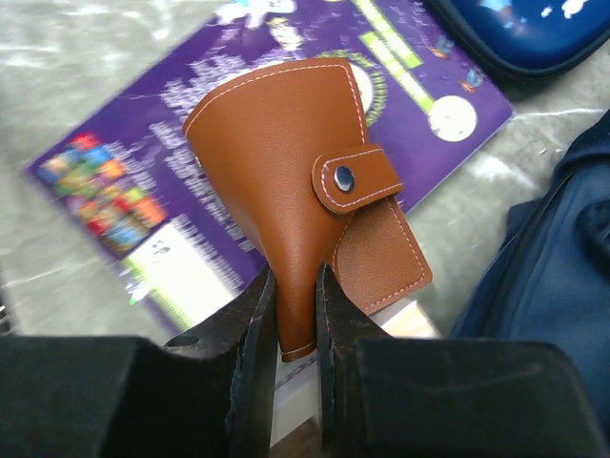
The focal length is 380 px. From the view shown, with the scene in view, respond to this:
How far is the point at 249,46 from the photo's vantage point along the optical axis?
17.7cm

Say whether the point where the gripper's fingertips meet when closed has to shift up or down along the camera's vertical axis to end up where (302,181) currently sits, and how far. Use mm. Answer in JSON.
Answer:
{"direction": "up", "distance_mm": 35}

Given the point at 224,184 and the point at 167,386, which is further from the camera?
the point at 224,184

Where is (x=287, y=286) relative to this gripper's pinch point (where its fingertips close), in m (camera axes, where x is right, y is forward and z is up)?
(-0.004, -0.017, -0.003)

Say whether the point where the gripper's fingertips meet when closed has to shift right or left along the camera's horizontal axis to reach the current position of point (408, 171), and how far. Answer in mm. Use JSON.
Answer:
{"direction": "right", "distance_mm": 52}

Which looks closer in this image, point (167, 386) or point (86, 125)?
point (167, 386)

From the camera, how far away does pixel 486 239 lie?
20.2cm

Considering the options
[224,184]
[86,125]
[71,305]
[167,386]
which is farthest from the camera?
[71,305]

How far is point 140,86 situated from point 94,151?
0.04 m

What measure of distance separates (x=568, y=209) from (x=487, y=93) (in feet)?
0.24

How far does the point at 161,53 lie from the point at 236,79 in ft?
0.29

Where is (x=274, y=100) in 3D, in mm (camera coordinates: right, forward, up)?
(-14, 140, 47)

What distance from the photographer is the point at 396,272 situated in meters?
0.16

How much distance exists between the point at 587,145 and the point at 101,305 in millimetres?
242

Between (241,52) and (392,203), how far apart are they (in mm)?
100

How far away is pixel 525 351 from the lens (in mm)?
33

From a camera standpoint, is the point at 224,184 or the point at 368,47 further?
the point at 368,47

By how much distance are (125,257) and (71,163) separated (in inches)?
1.89

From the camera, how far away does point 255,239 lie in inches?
5.72

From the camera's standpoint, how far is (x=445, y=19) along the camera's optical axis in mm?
182

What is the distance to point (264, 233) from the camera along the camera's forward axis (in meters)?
0.14

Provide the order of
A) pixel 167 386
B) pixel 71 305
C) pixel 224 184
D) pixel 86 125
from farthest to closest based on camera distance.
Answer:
pixel 71 305 → pixel 86 125 → pixel 224 184 → pixel 167 386

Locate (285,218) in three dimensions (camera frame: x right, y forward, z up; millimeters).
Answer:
(-10, 135, 3)

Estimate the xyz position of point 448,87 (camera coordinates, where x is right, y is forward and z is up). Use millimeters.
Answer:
(68, 185, 69)

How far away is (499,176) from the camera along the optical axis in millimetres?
205

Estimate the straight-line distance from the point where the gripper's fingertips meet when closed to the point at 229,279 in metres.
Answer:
0.04

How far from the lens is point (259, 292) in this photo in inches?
4.36
